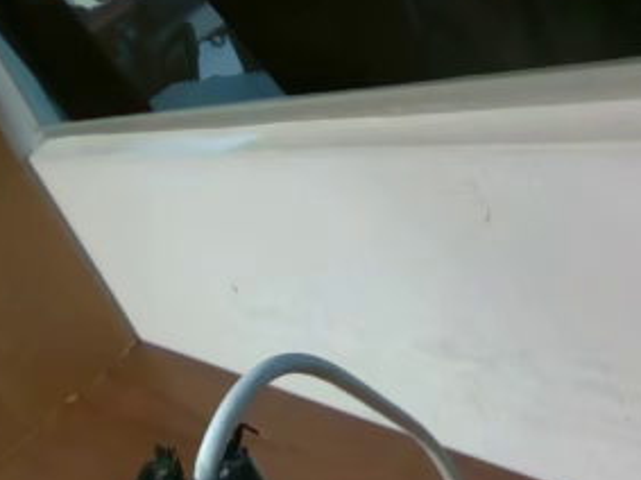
Find the distance between the point at <161, 372> and the camera. I need it in m. No need to be exact. Answer in JSON.
=> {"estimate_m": 1.07}
Report the depth value at the point at <272, 329>. I need it in m. No need to be exact. Answer in JSON.
=> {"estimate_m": 0.86}
Give me the range from the camera to the point at <388, 103>. I need it in m. No need to be exact. Answer in JSON.
=> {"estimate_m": 0.59}
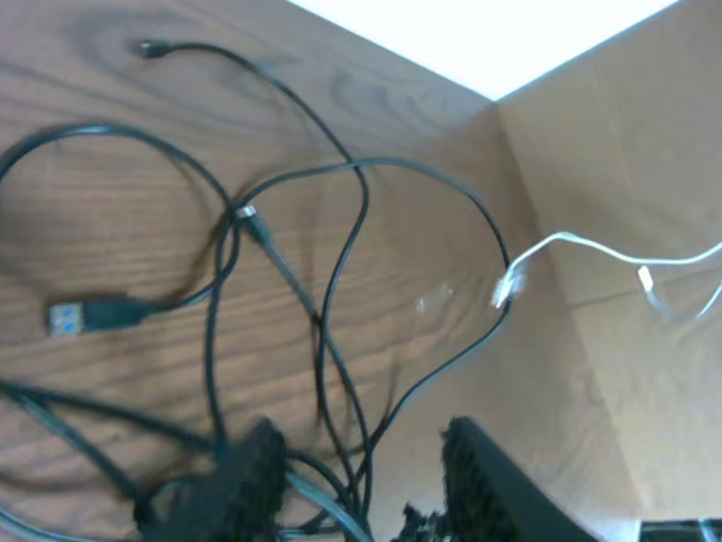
Find the distance between the point at <573, 83> and the camera. I need it in m. No need to be exact. Answer in JSON.
=> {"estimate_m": 0.85}
Report the depth value at the point at <89, 154>. I need it in m. No need to be exact. Answer in JSON.
=> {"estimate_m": 0.25}
Give me the range from the camera to the point at <418, 243>. I need it in m. No need to be exact. Answer in JSON.
=> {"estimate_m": 0.51}
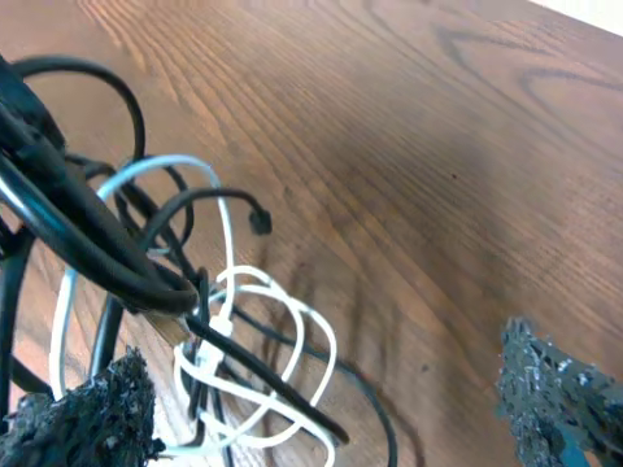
Find the distance between the point at <170, 145> and the camera. I need it in m. No need to be exact. Answer in JSON.
=> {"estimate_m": 0.39}
Report the depth value at the point at <319, 201>. I need it in m. No need to be exact. Answer in JSON.
=> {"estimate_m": 0.33}
Give me the range from the camera to the point at <268, 97>. I need it in m. No need to be exact. Answer in JSON.
=> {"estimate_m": 0.41}
